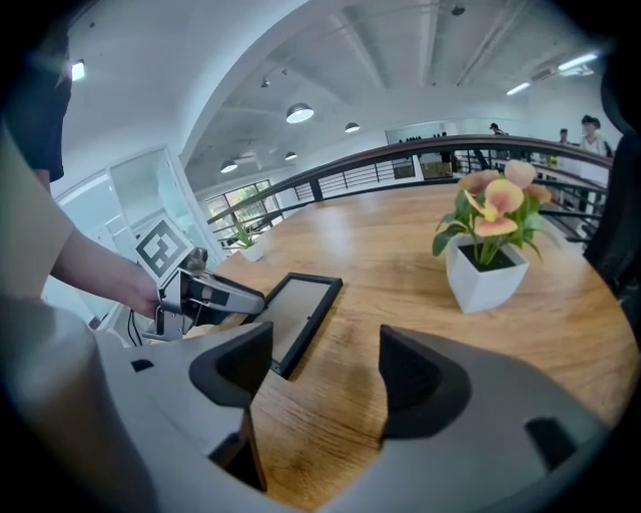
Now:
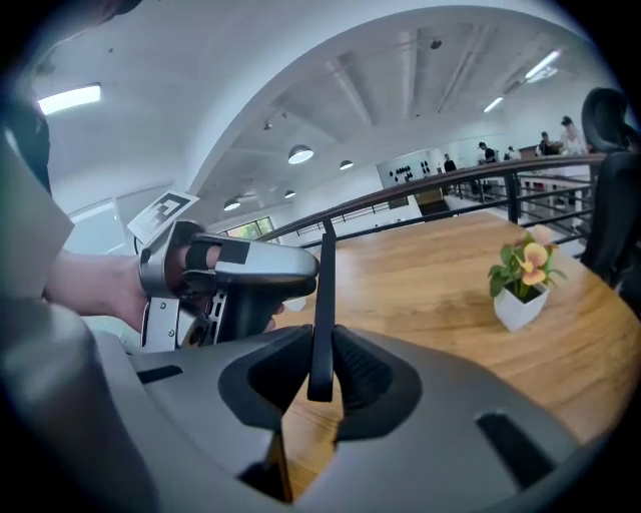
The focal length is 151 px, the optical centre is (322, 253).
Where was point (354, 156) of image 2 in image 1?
[361, 119]
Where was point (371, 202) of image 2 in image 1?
[358, 162]
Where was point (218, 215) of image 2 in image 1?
[215, 178]
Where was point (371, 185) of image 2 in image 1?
hidden
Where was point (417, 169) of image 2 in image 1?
hidden
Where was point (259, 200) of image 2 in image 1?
[258, 162]
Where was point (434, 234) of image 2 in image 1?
[415, 198]
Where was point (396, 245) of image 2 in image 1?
[371, 205]
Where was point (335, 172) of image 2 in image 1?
[339, 135]
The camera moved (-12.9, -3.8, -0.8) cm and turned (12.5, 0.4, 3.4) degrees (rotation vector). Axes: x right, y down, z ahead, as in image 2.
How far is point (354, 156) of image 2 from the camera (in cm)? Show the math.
Match in image 1: (361, 119)
Lens distortion: too large to triangulate
Depth by eye ≈ 500.5 cm
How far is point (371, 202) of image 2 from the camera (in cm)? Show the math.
Match in image 1: (358, 162)
Lens distortion: too large to triangulate
Depth by eye ≈ 91.1 cm
